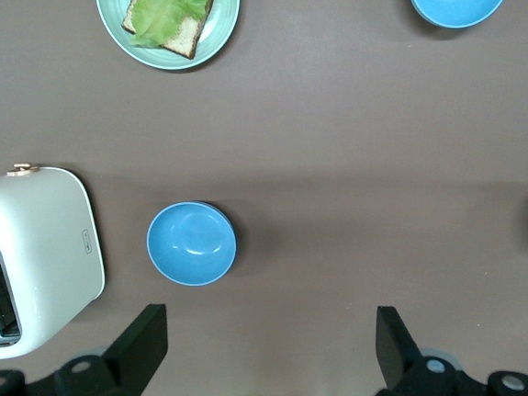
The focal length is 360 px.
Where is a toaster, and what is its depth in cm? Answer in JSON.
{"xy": [50, 262], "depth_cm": 47.1}
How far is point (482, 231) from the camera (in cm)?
58.4
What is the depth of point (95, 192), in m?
0.572
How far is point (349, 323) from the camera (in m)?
0.622
